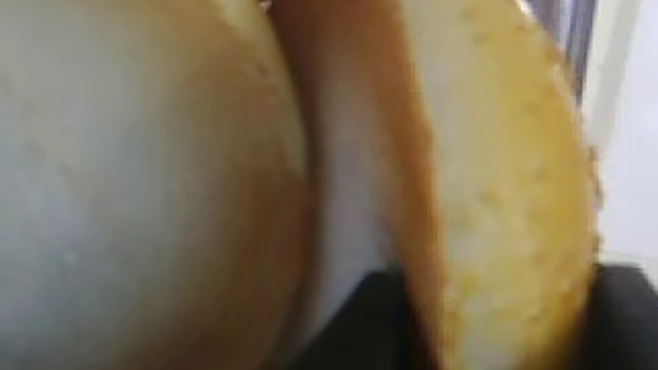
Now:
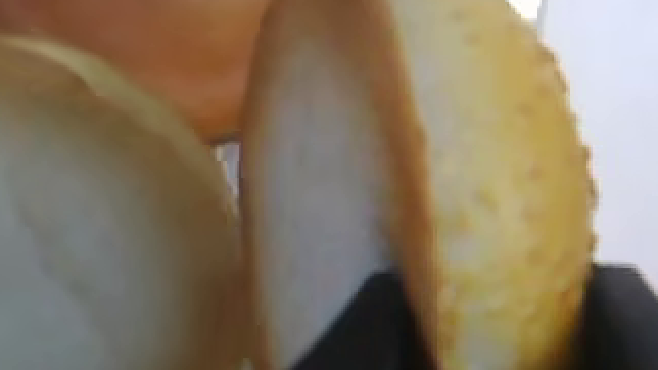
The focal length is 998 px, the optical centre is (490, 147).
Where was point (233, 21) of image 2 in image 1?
out of view
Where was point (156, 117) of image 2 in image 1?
out of view
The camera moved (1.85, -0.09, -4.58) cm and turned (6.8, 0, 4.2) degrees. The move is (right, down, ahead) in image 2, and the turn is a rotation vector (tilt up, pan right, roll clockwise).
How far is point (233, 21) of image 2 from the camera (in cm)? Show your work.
Match in image 1: out of view, so can't triangulate
Depth by eye ≈ 20.6 cm
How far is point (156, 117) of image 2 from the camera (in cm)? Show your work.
Match in image 1: out of view, so can't triangulate
Depth by eye ≈ 17.6 cm
